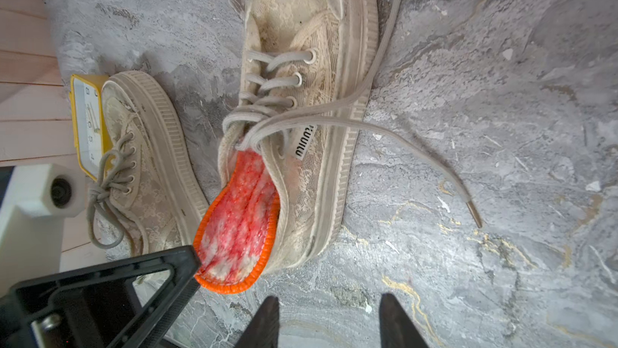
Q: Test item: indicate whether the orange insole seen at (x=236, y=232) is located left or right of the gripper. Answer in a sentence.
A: To line up with the orange insole seen at (x=236, y=232), the gripper must shift left.
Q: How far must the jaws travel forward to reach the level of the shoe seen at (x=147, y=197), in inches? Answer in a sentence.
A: The forward offset of the shoe seen at (x=147, y=197) from the gripper's fingertips along the gripper's axis is 6.9 inches.
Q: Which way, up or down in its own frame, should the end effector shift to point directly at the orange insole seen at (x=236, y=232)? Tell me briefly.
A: Move down.
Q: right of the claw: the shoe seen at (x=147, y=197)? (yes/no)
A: no
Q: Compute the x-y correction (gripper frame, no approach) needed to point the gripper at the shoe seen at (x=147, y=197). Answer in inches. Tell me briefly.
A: Move 8.2 inches to the left and 2.8 inches down.
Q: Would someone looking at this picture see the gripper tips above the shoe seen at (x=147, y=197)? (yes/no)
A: No.
